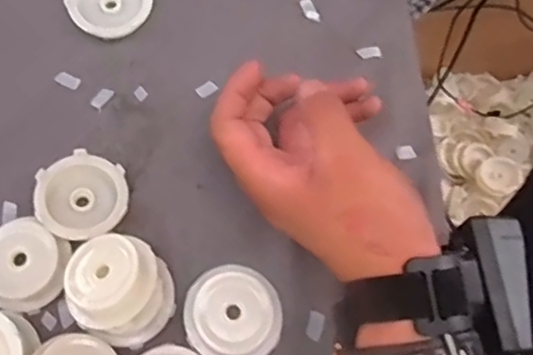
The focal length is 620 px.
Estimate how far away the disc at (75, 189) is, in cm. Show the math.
Edge pixels: (33, 195), (129, 195)
Physical size ~ 5.9 cm
Size in the image = 129 - 33 = 96 px
Distance = focal length * physical size / size in the image = 620 * 5.9 / 96 = 38.1 cm
